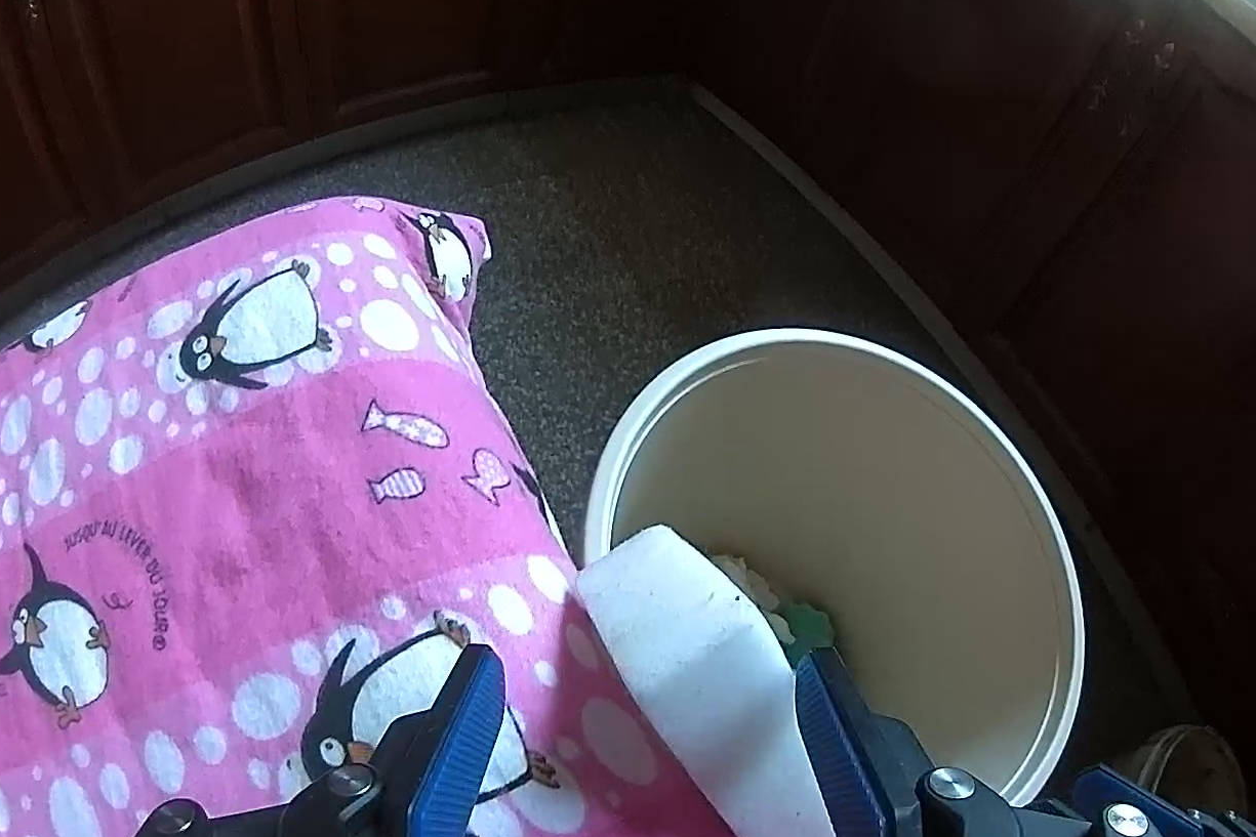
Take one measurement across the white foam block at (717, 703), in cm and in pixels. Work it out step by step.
Physical size ≈ 3.5 cm
Edge pixels: (663, 741), (785, 657)
Size in the image = sqrt((785 - 663)^2 + (741 - 657)^2) = 148 px
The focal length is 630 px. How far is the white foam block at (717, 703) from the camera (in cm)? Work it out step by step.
Distance from the camera = focal length * physical size / size in the image = 630 * 3.5 / 148 = 14.9 cm
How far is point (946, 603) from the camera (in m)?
0.391
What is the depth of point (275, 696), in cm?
12.5
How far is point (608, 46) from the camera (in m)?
1.042
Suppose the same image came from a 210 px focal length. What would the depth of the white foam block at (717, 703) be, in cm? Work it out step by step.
Distance from the camera = focal length * physical size / size in the image = 210 * 3.5 / 148 = 5.0 cm
